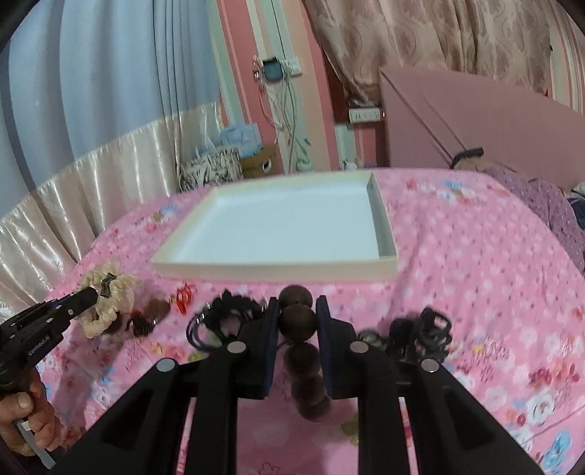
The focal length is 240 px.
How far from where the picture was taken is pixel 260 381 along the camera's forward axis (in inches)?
2.39

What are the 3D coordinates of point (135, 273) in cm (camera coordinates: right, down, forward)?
(-27.6, 6.1, 34.4)

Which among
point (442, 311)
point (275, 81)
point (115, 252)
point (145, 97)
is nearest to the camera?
point (442, 311)

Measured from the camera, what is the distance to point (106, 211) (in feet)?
1.794

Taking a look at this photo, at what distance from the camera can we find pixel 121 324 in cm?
24.8

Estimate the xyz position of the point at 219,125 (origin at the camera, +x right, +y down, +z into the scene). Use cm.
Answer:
(-38.8, -59.5, 110.6)

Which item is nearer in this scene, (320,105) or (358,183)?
(358,183)

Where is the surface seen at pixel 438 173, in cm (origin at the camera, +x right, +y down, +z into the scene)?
(31.4, -14.1, 42.6)

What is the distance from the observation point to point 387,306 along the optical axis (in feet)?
0.701

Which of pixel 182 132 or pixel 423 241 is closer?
pixel 423 241

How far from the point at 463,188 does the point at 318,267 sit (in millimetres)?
346

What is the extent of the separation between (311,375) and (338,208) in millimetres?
312

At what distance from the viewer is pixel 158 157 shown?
649 mm

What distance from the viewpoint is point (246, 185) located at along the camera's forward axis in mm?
468

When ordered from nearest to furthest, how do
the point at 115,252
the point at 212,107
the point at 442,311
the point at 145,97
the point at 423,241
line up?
the point at 442,311, the point at 423,241, the point at 115,252, the point at 145,97, the point at 212,107

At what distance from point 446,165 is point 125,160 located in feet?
4.108

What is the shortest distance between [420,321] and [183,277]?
293 millimetres

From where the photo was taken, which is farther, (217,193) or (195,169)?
(195,169)

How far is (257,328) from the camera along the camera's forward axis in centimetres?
8.8

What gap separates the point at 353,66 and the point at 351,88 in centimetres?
10.9

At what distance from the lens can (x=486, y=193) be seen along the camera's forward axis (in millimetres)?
333

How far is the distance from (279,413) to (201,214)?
15.02 inches

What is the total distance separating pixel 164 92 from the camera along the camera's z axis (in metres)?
0.603
